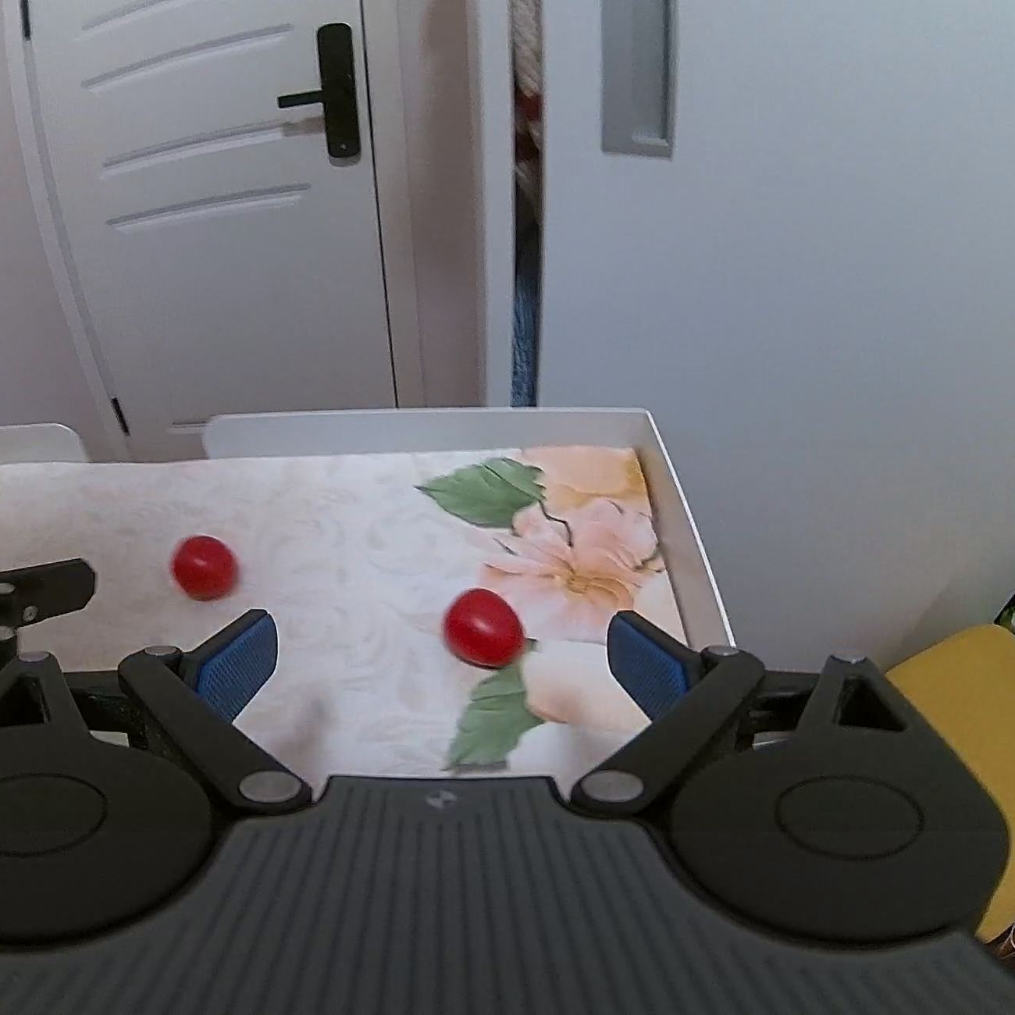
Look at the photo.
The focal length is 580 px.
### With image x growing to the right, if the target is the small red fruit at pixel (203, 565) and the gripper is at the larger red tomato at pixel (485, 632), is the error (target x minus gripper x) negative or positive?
Negative

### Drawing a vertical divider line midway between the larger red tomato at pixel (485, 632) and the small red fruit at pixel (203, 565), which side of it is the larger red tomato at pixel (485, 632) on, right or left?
Right

